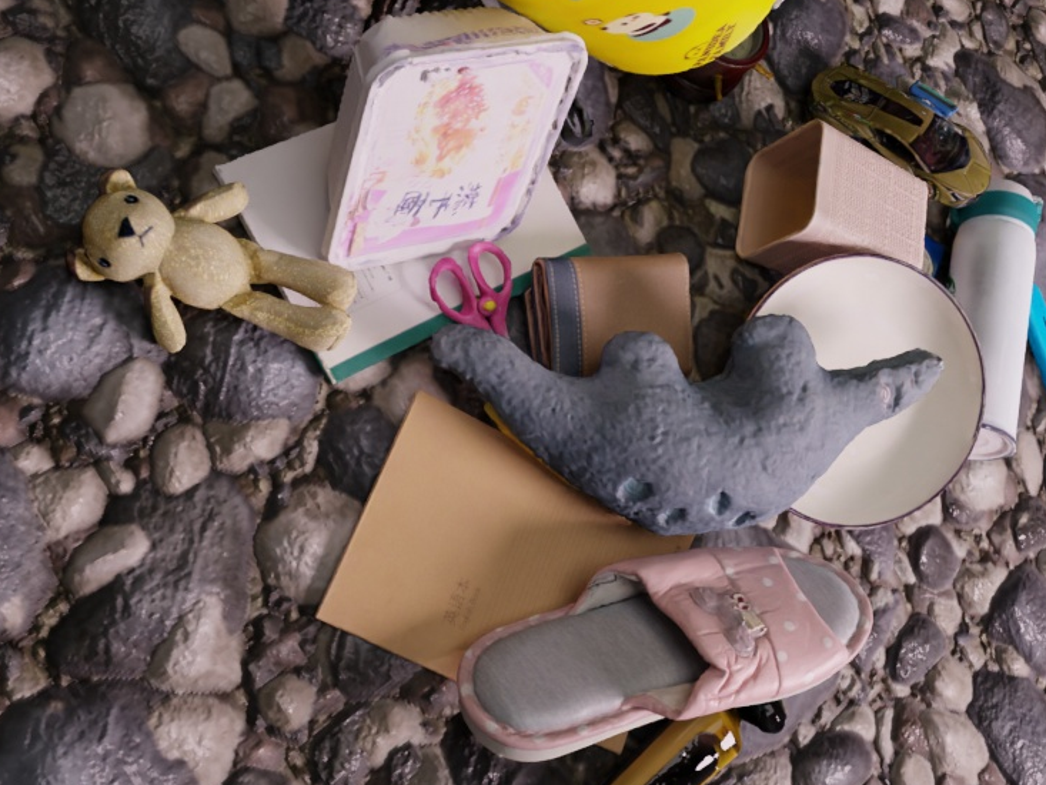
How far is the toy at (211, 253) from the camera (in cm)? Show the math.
Edge pixels: (73, 255), (356, 290)
Physical size ≈ 16.0 cm
Size in the image = √((356 - 73)² + (290 - 255)²) = 285 px
Focal length ≈ 1310 px
Distance from the camera = focal length · physical size / size in the image = 1310 · 16.0 / 285 = 73.5 cm
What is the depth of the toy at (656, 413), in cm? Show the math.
Edge pixels: (442, 368), (936, 355)
Physical size ≈ 31.3 cm
Size in the image = √((936 - 442)² + (368 - 355)²) = 494 px
Distance from the camera = focal length · physical size / size in the image = 1310 · 31.3 / 494 = 83.0 cm
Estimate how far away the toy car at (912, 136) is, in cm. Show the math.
Edge pixels: (822, 71), (989, 186)
Physical size ≈ 15.8 cm
Size in the image = √((989 - 822)² + (186 - 71)²) = 203 px
Distance from the camera = focal length · physical size / size in the image = 1310 · 15.8 / 203 = 102.0 cm
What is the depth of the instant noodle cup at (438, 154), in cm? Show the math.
Edge pixels: (334, 126), (562, 126)
Physical size ≈ 13.3 cm
Size in the image = 562 - 334 = 228 px
Distance from the camera = focal length · physical size / size in the image = 1310 · 13.3 / 228 = 76.4 cm
